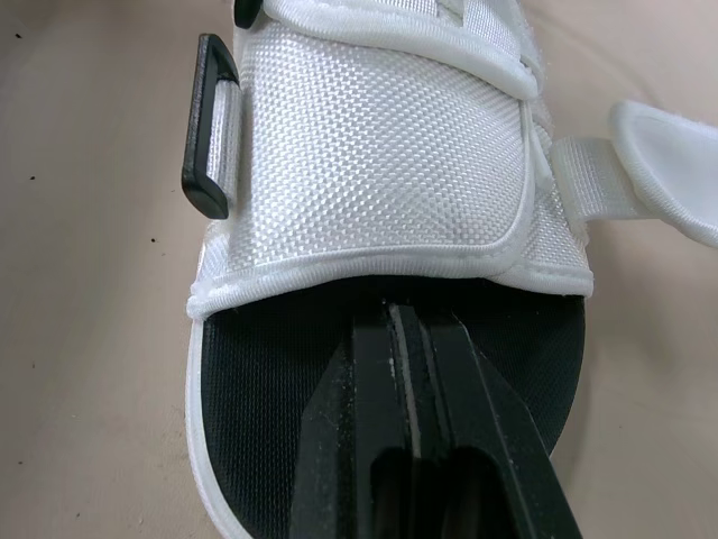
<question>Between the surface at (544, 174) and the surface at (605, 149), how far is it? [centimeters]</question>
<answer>2.1 centimeters</answer>
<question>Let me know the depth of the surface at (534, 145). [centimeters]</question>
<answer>11.7 centimeters</answer>
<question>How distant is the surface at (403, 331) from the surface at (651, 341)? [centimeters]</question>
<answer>12.7 centimeters</answer>
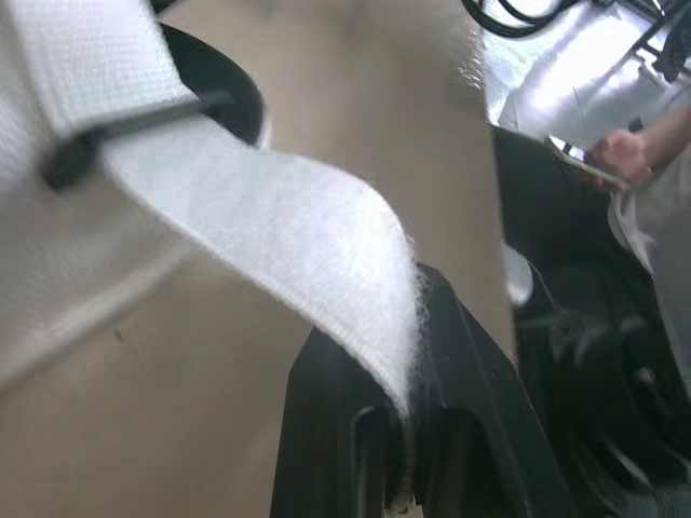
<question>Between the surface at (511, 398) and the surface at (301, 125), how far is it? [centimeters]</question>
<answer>15.3 centimeters</answer>
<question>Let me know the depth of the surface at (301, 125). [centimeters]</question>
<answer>18.5 centimeters</answer>
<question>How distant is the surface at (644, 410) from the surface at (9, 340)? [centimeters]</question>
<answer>26.7 centimeters</answer>
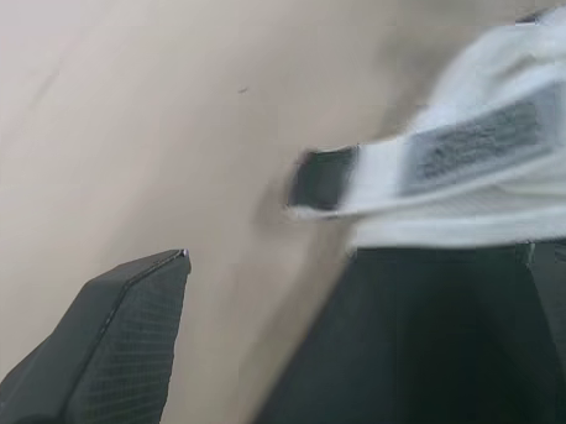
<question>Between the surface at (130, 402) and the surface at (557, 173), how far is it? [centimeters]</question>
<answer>9.2 centimeters</answer>
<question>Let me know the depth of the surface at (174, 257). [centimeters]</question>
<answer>9.6 centimeters</answer>
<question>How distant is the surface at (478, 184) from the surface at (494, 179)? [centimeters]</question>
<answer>0.4 centimeters</answer>
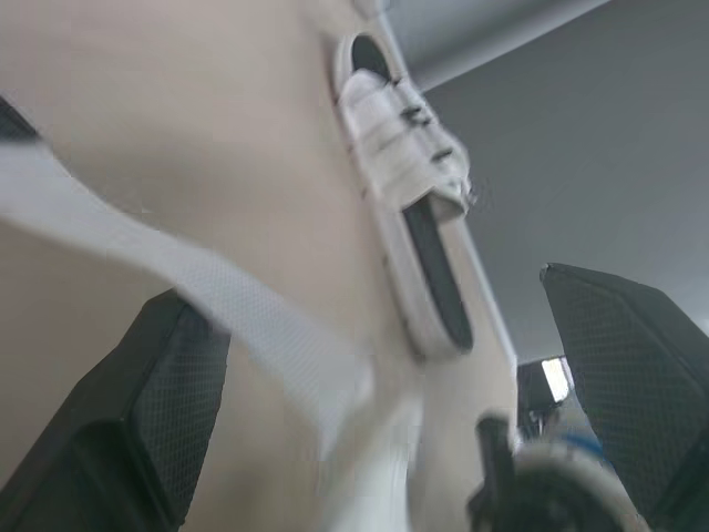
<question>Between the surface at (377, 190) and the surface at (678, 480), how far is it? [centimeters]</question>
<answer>27.3 centimeters</answer>
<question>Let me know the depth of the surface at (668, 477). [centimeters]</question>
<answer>6.2 centimeters</answer>
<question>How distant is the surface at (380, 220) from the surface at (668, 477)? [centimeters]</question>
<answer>26.4 centimeters</answer>
